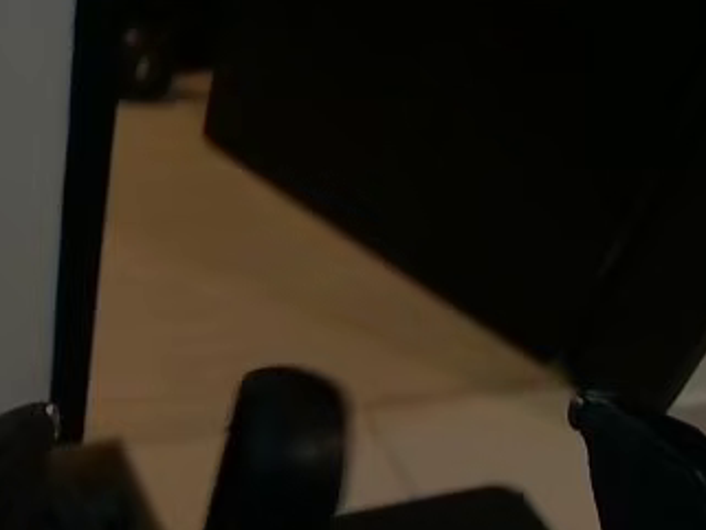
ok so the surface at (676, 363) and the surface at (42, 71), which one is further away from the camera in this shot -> That would be the surface at (676, 363).
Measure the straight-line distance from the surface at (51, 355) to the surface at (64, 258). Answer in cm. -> About 8.8 cm, straight-line.
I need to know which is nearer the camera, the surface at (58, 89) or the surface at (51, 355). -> The surface at (58, 89) is in front.
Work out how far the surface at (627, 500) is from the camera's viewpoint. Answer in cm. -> Maybe 10.0 cm.
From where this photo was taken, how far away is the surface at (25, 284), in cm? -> I'd estimate 59.0 cm.
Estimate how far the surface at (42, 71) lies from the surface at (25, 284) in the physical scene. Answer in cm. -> The distance is about 15.8 cm.
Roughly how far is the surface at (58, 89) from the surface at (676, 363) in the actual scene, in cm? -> Approximately 80.9 cm.
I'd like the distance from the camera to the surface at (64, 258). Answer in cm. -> The depth is 59.5 cm.
